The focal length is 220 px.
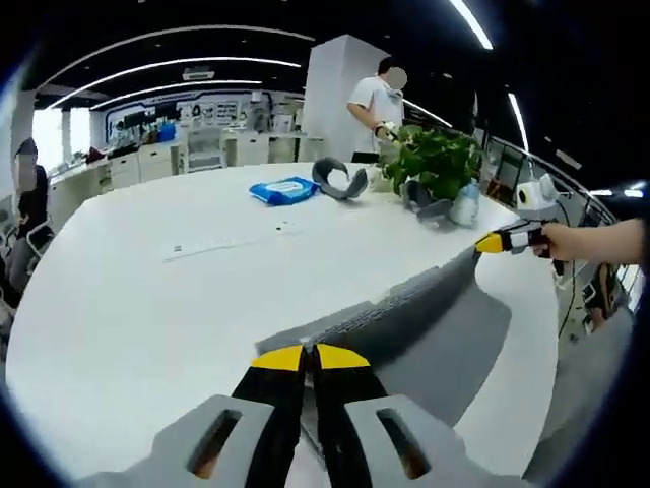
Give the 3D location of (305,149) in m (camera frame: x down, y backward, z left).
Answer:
(-1.603, -3.284, 0.187)

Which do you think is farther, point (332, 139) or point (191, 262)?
point (332, 139)

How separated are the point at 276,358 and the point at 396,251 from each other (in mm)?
359

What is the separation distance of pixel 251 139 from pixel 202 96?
4.146 m

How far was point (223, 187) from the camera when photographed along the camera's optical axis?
607 mm

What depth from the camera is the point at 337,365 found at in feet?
0.271

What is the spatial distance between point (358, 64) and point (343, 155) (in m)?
1.569

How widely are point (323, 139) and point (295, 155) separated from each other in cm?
92.7

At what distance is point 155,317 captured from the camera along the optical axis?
0.205 metres

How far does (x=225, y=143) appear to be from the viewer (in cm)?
227.3

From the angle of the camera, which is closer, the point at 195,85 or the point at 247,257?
the point at 247,257

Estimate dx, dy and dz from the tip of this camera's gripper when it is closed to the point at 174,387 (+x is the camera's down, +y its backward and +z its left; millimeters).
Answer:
(87, -17, 137)

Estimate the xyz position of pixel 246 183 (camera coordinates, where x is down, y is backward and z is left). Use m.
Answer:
(-0.208, -0.653, 0.229)

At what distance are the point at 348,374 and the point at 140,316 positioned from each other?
0.274m

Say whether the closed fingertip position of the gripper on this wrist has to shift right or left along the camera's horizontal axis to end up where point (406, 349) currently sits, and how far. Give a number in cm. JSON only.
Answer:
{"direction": "right", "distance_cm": 10.0}

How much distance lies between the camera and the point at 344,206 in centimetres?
56.7

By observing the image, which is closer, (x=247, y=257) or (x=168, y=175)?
(x=247, y=257)

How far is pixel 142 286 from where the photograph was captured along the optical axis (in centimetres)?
24.1

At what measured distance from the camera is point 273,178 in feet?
2.394

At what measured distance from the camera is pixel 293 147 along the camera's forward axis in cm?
368.9

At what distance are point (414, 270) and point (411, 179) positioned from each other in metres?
0.383

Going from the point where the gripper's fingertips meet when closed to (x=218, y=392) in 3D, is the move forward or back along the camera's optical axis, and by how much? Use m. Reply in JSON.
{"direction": "forward", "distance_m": 0.028}

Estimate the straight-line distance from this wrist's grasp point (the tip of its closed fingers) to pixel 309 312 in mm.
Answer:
133

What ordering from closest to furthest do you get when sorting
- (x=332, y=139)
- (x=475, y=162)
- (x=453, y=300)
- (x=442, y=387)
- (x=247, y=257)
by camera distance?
1. (x=442, y=387)
2. (x=453, y=300)
3. (x=247, y=257)
4. (x=475, y=162)
5. (x=332, y=139)

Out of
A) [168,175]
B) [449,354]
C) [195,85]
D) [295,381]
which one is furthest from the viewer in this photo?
[195,85]

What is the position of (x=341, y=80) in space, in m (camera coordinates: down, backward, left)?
(-2.422, -2.422, -0.367)

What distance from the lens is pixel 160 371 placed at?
0.151 metres
